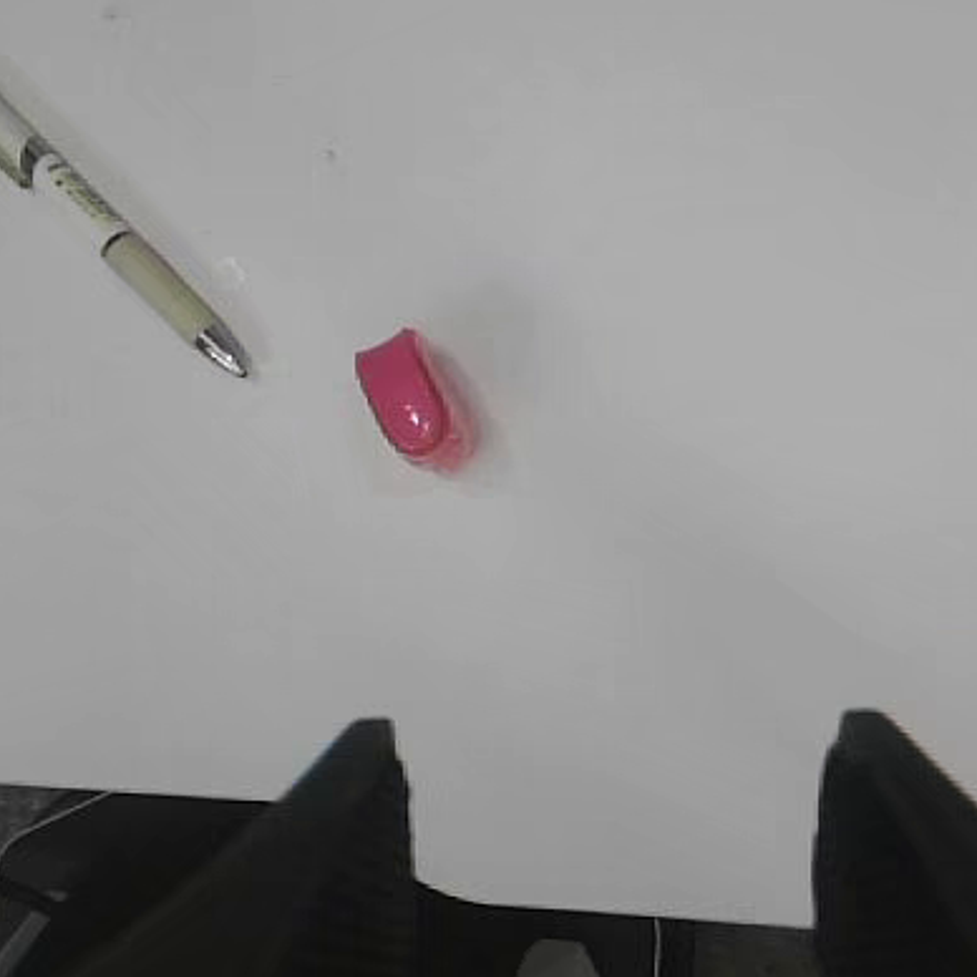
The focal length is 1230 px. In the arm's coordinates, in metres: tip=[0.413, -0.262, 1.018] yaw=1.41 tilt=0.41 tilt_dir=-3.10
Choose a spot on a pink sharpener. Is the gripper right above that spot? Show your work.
Pink sharpener: at (416, 399)
Spot straight below the gripper: (664, 560)
Offset right in the image ≈ -0.065 m
Offset up in the image ≈ 0.046 m
Image right, in the arm's axes = (cos(yaw), sin(yaw)) = (cos(1.41), sin(1.41)) = (0.160, 0.987)
Image up, in the arm's axes = (-sin(yaw), cos(yaw)) = (-0.987, 0.160)
Move = offset right * image right + offset up * image up = -0.065 * (0.160, 0.987) + 0.046 * (-0.987, 0.160) = (-0.056, -0.057) m
Target = tip + move = (0.413, -0.262) + (-0.056, -0.057) = (0.357, -0.319) m
Length of the move = sqrt((-0.056)^2 + (-0.057)^2) = 0.080 m
Lined up (within 0.02 m)? 0.080 >= 0.02, so no
